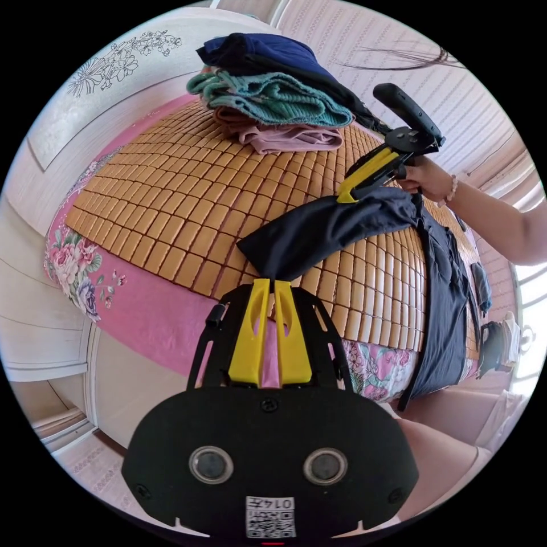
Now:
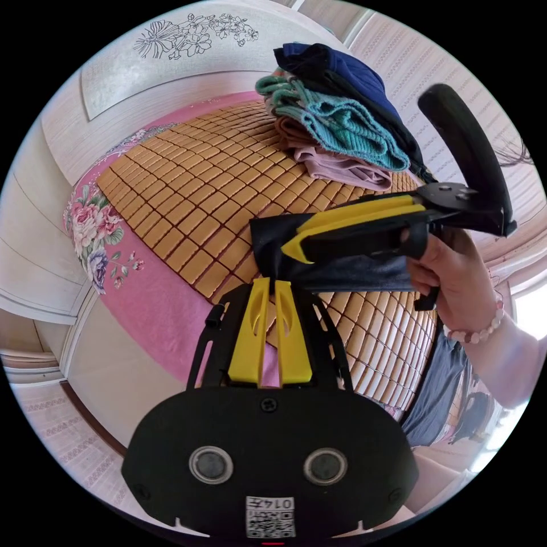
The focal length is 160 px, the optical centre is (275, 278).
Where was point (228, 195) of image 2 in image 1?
[185, 192]
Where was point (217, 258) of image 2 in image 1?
[189, 250]
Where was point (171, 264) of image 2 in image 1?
[149, 269]
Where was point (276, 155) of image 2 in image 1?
[222, 144]
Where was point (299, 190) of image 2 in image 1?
[251, 168]
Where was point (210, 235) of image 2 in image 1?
[178, 232]
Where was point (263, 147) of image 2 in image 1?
[208, 141]
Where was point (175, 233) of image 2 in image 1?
[146, 240]
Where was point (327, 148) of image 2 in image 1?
[266, 123]
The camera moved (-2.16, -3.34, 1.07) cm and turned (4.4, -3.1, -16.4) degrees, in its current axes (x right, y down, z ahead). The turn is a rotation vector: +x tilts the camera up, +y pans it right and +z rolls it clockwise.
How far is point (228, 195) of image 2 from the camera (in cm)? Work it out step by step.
In image 1: (185, 192)
Lens distortion: too large to triangulate
Depth ≈ 27.9 cm
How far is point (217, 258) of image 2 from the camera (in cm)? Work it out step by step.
In image 1: (189, 250)
Lens distortion: too large to triangulate
Depth ≈ 24.4 cm
